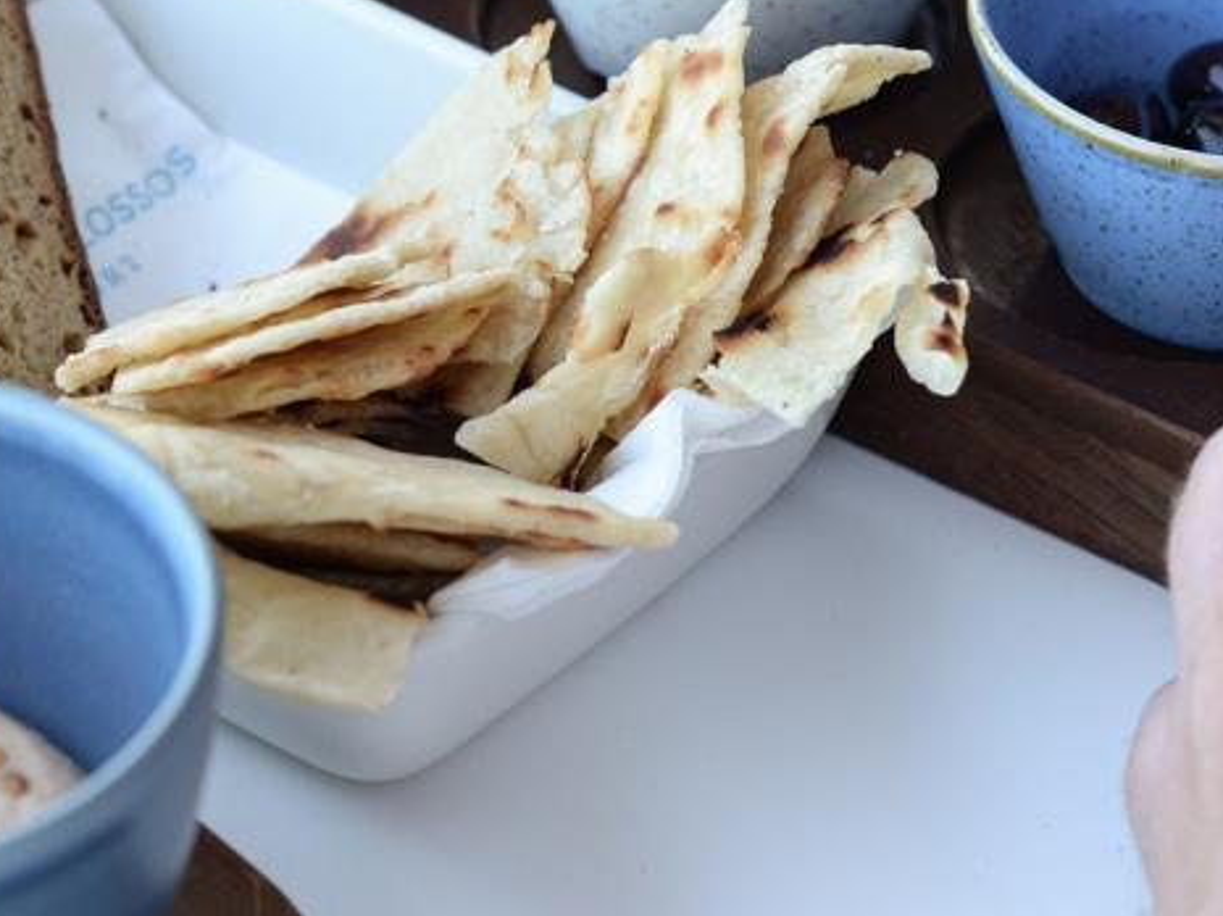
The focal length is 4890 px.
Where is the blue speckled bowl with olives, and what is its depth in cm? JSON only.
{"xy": [1195, 77], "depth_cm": 79.3}
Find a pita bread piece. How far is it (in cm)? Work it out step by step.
Pixel: (364, 488)
Edge pixels: (69, 406), (674, 538)
Apparent size = √((674 − 69)² + (538 − 406)²) = 619 px
Actual size ≈ 8.7 cm
Depth = focal length × actual size / apparent size = 4890 × 8.7 / 619 = 68.7 cm
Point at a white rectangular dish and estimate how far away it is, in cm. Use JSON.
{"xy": [324, 138], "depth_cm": 83.8}
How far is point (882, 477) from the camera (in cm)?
78.4
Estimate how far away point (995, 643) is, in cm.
75.3
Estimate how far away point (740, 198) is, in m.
0.728
